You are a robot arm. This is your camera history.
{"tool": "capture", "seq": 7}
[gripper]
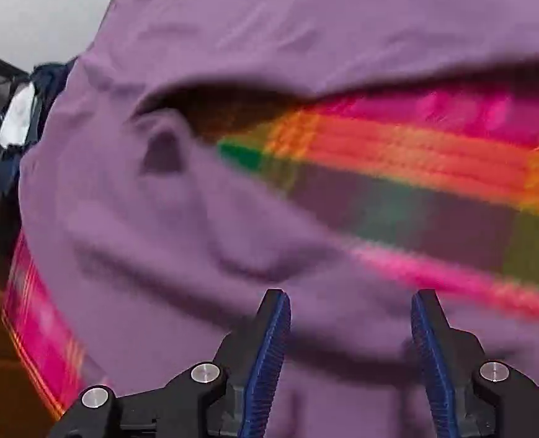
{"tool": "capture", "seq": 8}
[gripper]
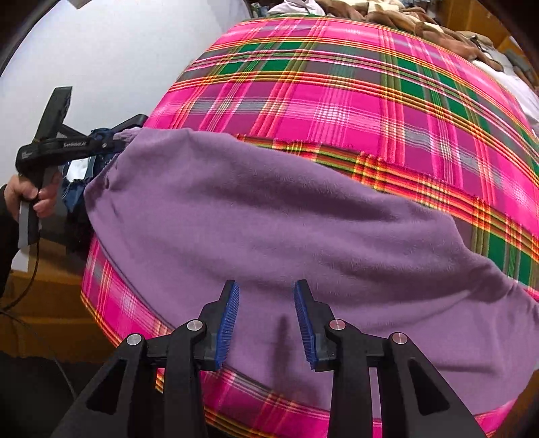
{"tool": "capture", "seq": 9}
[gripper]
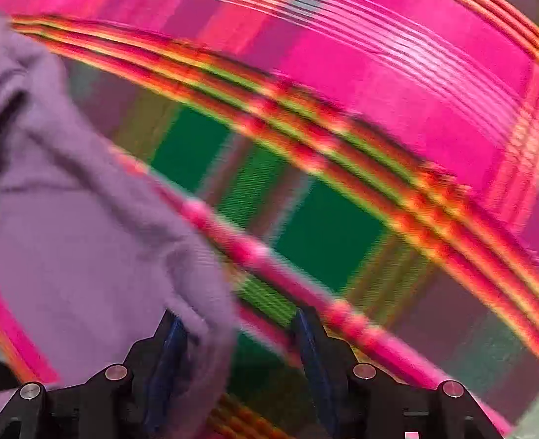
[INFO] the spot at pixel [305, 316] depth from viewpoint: 10 centimetres
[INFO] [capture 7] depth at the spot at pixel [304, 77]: 21 centimetres
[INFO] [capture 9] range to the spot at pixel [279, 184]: 13 centimetres
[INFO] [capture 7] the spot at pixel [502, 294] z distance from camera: 13 centimetres
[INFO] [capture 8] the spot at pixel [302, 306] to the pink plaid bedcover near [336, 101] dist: 25 centimetres
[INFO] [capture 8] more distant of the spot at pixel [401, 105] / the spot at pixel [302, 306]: The spot at pixel [401, 105]
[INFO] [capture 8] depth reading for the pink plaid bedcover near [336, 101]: 22 centimetres
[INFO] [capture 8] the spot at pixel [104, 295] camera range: 24 centimetres
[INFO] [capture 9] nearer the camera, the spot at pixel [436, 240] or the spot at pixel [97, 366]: The spot at pixel [436, 240]
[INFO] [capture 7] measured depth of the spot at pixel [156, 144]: 26 centimetres
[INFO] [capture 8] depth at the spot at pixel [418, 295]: 13 centimetres
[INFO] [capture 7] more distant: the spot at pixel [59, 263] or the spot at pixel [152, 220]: The spot at pixel [59, 263]
